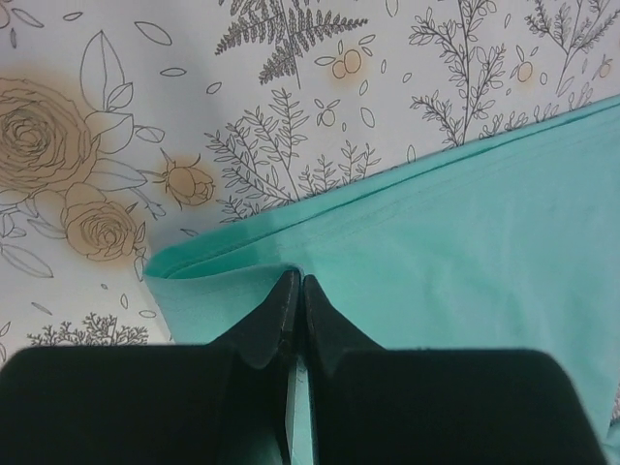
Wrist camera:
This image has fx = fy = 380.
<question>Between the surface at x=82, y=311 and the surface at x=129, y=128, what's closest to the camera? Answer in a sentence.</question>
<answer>Comparing the surface at x=82, y=311 with the surface at x=129, y=128, the nearer to the camera is the surface at x=129, y=128.</answer>
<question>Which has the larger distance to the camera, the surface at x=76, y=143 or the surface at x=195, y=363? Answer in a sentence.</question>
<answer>Comparing the surface at x=195, y=363 and the surface at x=76, y=143, the more distant object is the surface at x=76, y=143.</answer>
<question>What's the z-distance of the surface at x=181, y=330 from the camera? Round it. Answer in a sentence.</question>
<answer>The scene depth at the surface at x=181, y=330 is 0.18 m.</answer>
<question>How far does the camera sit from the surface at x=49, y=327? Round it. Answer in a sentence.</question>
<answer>The scene depth at the surface at x=49, y=327 is 0.16 m.</answer>
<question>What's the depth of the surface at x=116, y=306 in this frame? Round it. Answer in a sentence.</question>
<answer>The distance from the camera to the surface at x=116, y=306 is 0.17 m.</answer>
